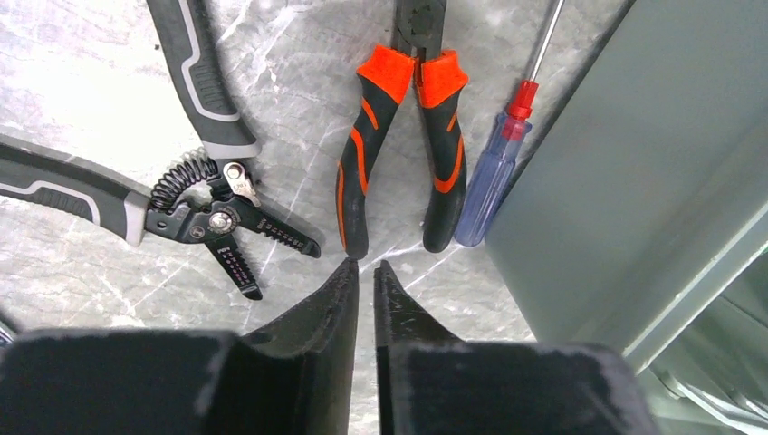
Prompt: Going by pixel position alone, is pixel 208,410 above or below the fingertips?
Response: below

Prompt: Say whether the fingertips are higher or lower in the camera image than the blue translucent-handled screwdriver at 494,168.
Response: lower

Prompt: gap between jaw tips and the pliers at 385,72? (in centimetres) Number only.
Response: 7.4

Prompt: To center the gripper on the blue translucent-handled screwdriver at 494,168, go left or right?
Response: right

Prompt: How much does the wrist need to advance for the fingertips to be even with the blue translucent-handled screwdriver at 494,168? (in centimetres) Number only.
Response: 5.8

